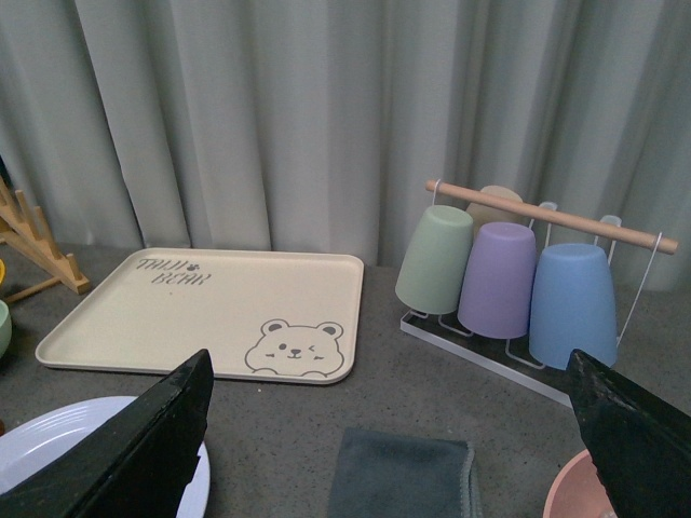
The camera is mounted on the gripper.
how much distance between gripper fingers and the plate at pixel (41, 439)
(Unit: inches)
Answer:
17.0 in
